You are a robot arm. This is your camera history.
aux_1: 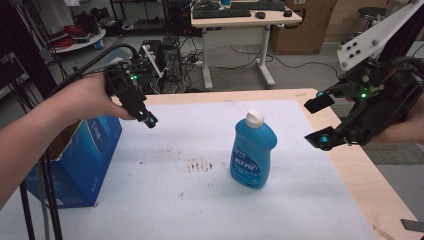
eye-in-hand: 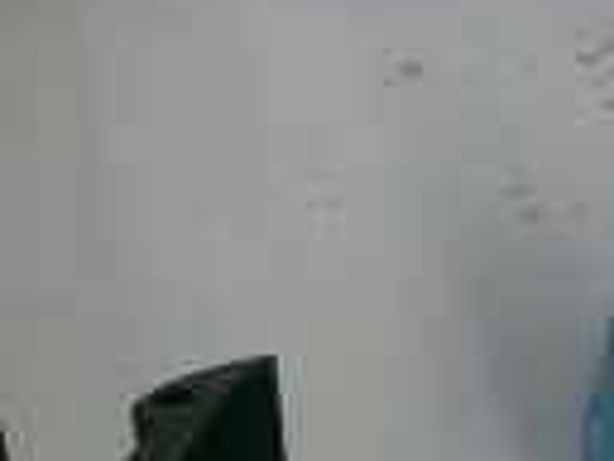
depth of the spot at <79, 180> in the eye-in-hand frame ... 15.6 inches.
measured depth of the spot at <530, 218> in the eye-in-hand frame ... 14.0 inches.
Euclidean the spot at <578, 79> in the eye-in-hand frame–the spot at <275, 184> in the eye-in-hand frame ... 4.5 inches.
